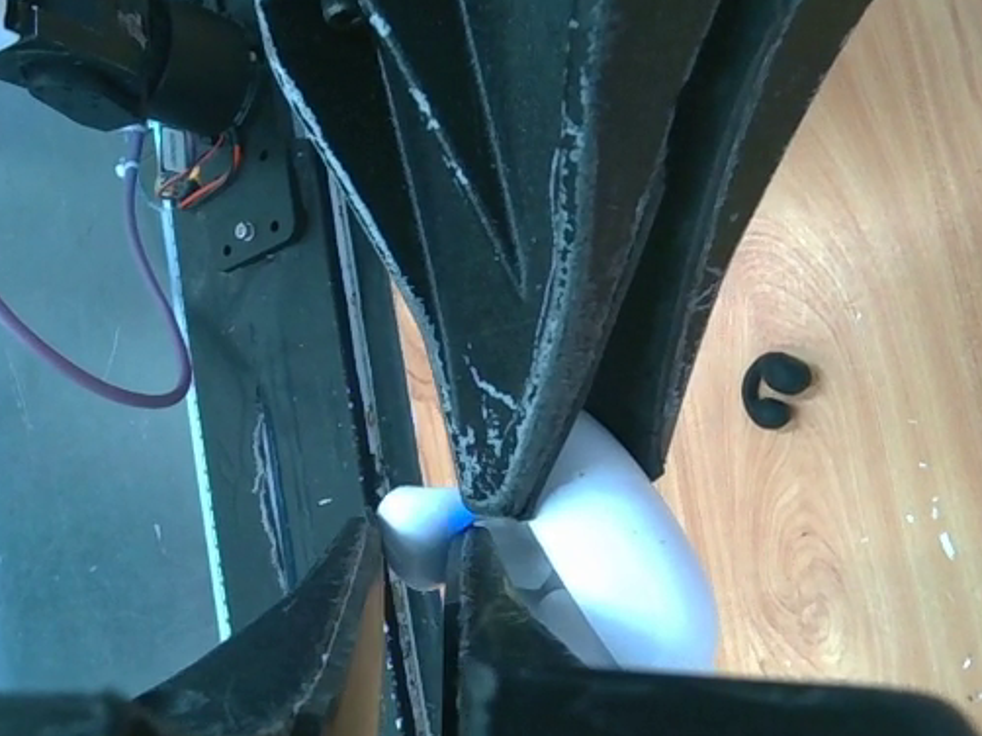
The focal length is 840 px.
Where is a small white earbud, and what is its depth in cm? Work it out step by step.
Position in the image: (417, 529)
Endpoints: (397, 573), (439, 487)
Size in pixels = sqrt((439 - 397)^2 + (573 - 487)^2) = 96 px
True size ≈ 1.6 cm
Distance from the camera = focal length * true size / size in pixels = 840 * 1.6 / 96 = 14.0 cm
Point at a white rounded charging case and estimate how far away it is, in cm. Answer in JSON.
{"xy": [638, 568], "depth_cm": 11.3}
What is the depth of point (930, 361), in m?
0.274
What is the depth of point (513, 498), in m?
0.118
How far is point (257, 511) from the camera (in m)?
0.471
